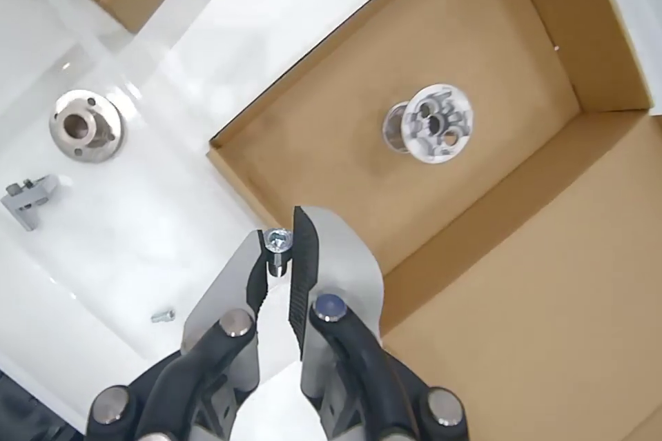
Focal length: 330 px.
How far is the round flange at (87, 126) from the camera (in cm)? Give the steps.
Physical size ~ 5.9 cm
Edge pixels: (52, 114), (121, 139)
Apparent size = sqrt((121 - 52)**2 + (139 - 114)**2) = 73 px
Distance from the camera = focal length * physical size / apparent size = 330 * 5.9 / 73 = 26.7 cm
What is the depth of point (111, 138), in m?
0.273
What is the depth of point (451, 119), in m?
0.262
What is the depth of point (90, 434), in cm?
6.4
